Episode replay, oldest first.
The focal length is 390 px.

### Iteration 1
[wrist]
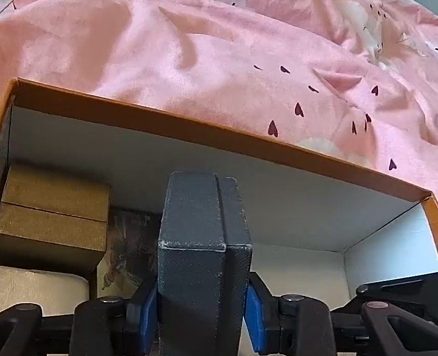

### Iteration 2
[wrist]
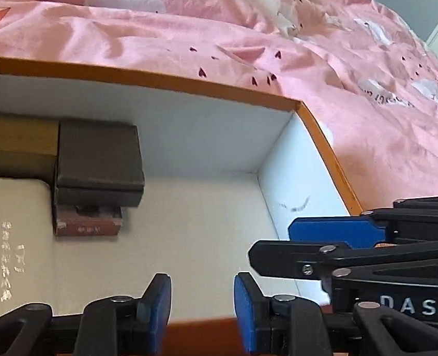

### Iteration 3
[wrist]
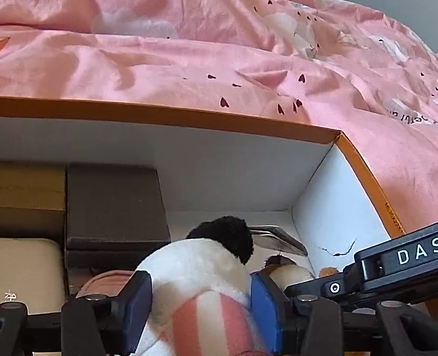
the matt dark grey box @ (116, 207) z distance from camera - 26.6 cm
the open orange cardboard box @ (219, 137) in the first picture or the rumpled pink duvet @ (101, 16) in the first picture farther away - the rumpled pink duvet
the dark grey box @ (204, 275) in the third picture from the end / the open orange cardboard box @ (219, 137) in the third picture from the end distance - 9.6 cm
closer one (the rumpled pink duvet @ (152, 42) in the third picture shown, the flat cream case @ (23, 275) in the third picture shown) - the flat cream case
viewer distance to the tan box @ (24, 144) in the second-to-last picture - 28.5 cm
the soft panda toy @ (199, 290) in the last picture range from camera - 14.2 cm
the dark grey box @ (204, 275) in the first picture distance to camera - 11.5 cm
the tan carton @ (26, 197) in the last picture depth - 24.2 cm
